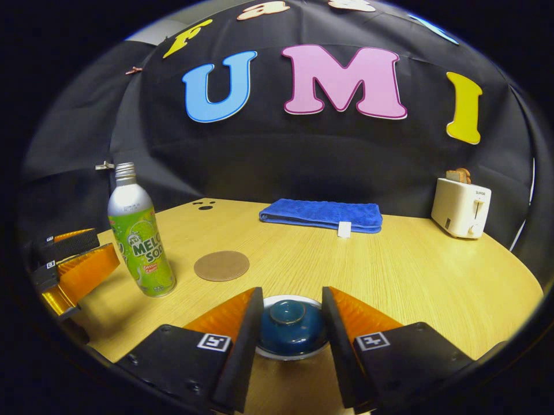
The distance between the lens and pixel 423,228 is 44 cm.
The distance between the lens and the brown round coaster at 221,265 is 31 cm.
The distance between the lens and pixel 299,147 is 59 cm.
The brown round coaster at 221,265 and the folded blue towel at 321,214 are 36 cm apart.
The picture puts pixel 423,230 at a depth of 43 cm.
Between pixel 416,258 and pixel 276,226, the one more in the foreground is pixel 416,258.
